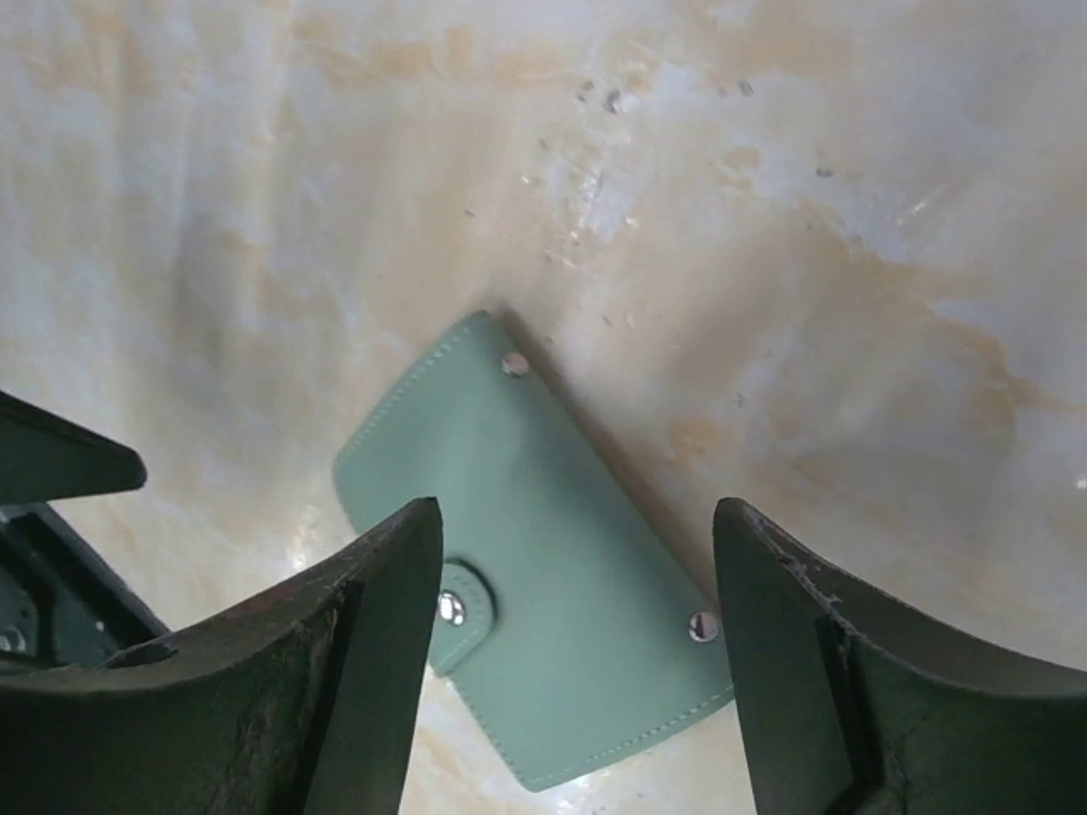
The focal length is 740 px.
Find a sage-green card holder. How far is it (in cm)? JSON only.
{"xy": [583, 671], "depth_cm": 17.2}
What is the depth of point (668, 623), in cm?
16.3
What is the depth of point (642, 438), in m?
0.168
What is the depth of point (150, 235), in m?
0.244
